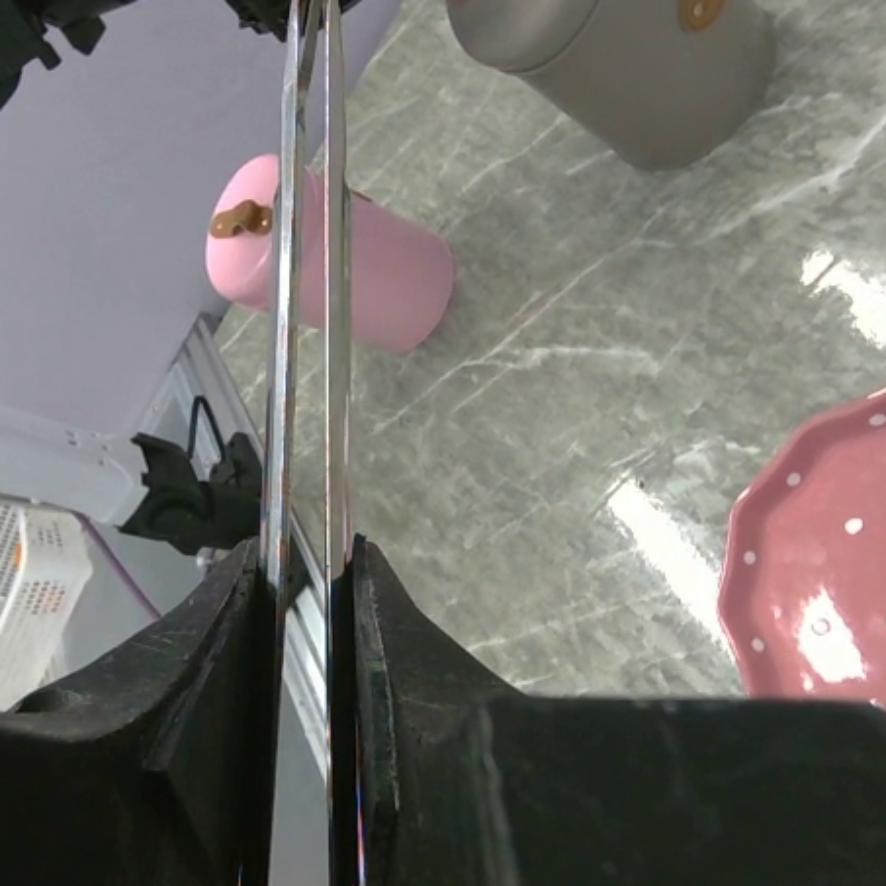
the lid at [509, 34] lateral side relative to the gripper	Right.
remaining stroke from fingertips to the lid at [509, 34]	32.5 centimeters.
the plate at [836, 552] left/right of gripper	Right.
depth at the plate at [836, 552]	36.1 centimeters.
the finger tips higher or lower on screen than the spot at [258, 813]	Higher.
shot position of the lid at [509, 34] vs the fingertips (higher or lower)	Higher.
